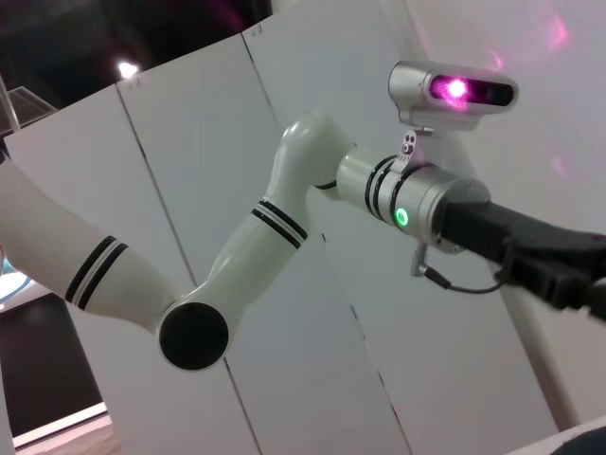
Camera distance of the point at [168, 231]? Answer in a sentence.
Answer: Looking through the camera, the point at [168, 231] is about 1.46 metres away.
how far the point at [168, 231] from the point at [254, 102]
Answer in a sentence.
Answer: A straight line from the point at [168, 231] to the point at [254, 102] would be 0.39 metres long.
I want to know how far the point at [480, 420] is from the camera. Answer in a sentence.
Answer: Judging by eye, the point at [480, 420] is 1.42 metres from the camera.
From the camera's point of view, is the point at [254, 102] more than 2.8 metres away?
Answer: nope
The point at [480, 420] to the point at [231, 388], how far? Answer in a sentence.
Answer: Between the point at [480, 420] and the point at [231, 388], the distance is 0.62 metres.
Let me know the depth of the point at [231, 388]. Answer in a sentence.
Answer: From the viewpoint of this photo, the point at [231, 388] is 1.44 metres away.
Tell me the distance between the camera and the point at [284, 319]. Answer in a sentence.
Answer: The point at [284, 319] has a depth from the camera of 1.46 metres.
